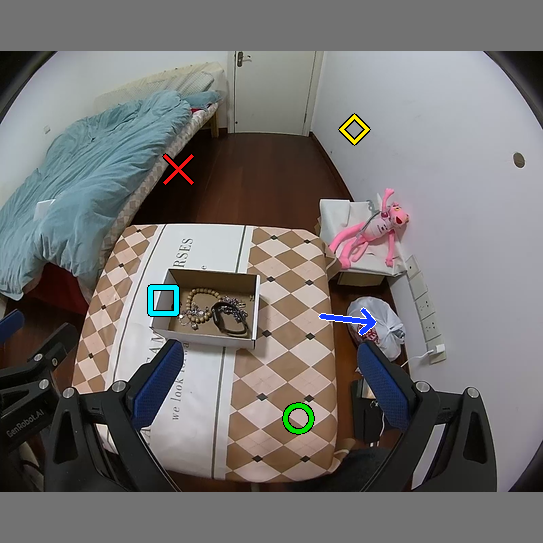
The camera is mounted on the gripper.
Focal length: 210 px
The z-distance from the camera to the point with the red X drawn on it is 1.474 m.
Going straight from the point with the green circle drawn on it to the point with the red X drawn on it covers 1.861 m.
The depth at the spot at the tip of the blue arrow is 0.705 m.
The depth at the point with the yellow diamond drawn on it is 1.031 m.
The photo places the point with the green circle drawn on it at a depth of 0.309 m.
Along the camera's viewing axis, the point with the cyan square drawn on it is 0.353 m out.
